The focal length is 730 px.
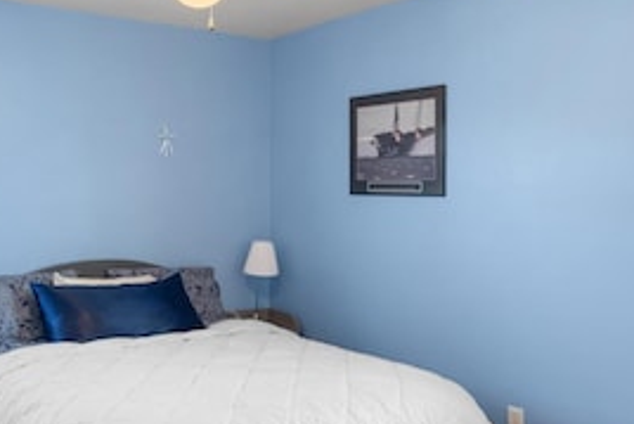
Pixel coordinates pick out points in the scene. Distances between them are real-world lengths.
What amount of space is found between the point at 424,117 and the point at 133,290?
174cm

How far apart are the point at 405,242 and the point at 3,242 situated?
2.13 meters

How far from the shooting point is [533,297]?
130 inches

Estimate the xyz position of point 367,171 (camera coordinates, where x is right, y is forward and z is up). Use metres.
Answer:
(0.27, 4.09, 0.23)

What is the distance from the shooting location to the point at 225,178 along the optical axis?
15.2 feet

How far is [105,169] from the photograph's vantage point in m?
4.11

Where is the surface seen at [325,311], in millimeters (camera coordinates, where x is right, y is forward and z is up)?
(38, 4413, -599)

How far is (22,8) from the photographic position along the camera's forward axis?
3790 mm

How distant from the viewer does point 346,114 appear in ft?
14.0

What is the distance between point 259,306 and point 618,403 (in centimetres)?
243

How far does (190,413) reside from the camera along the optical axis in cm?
237

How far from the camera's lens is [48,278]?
3.73m

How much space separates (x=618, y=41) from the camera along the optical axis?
2.99 metres

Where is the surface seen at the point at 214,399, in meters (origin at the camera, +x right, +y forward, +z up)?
(-0.37, 2.52, -0.65)

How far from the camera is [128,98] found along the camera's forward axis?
13.8 ft

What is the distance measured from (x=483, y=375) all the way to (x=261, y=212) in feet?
6.30

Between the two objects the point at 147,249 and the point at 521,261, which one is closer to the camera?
the point at 521,261

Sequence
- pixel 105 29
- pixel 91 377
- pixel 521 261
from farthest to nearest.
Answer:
1. pixel 105 29
2. pixel 521 261
3. pixel 91 377

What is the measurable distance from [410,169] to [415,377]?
4.25ft

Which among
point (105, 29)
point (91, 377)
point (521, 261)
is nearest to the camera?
point (91, 377)

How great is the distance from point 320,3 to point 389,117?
71cm

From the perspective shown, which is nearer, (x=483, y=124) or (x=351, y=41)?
(x=483, y=124)
